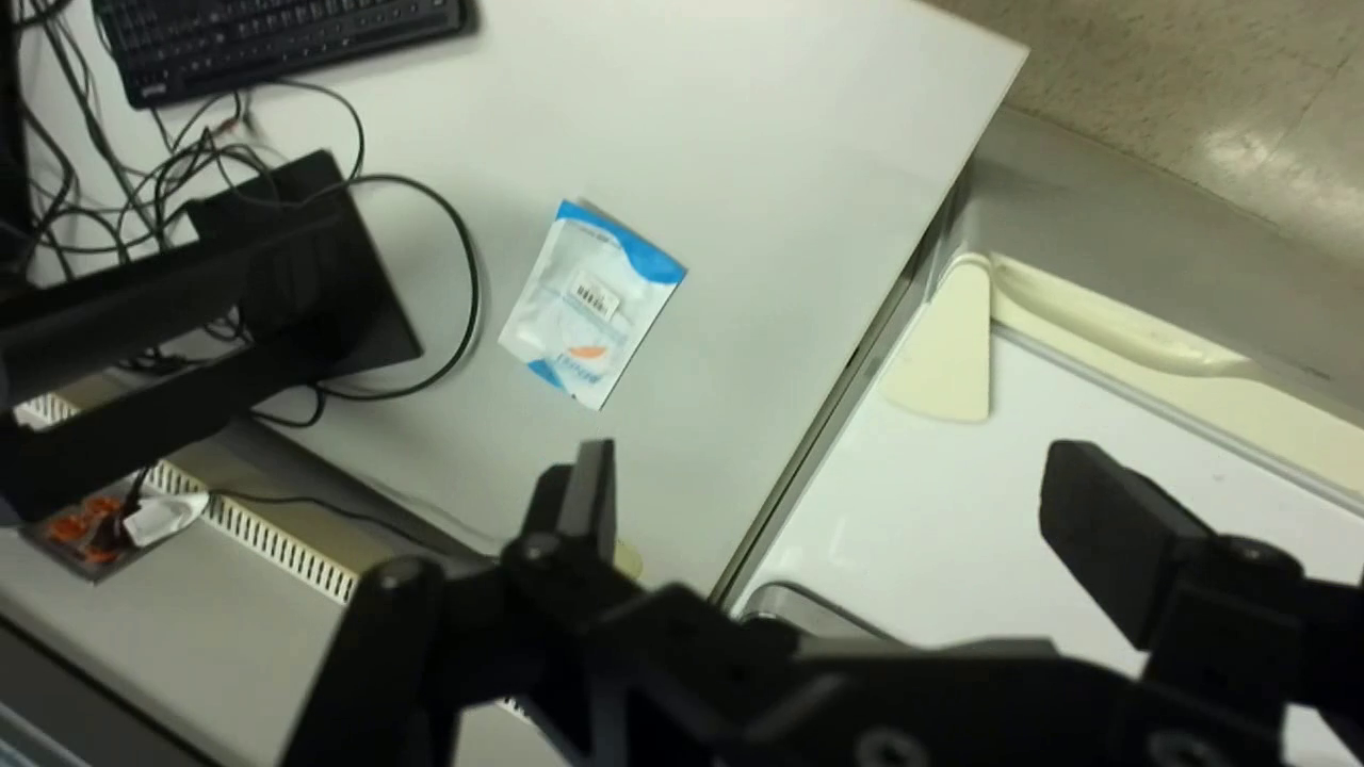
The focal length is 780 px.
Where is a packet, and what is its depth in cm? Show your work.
Pixel: (594, 304)
Edge pixels: (532, 269), (644, 339)
Apparent span = sqrt((644 - 532)**2 + (339 - 269)**2) = 132 px
True span ~ 14.7 cm
Distance from the camera = focal length * true span / apparent span = 780 * 14.7 / 132 = 86.9 cm
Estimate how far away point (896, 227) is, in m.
0.695
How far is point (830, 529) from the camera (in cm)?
62.0
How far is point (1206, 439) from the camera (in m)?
0.506
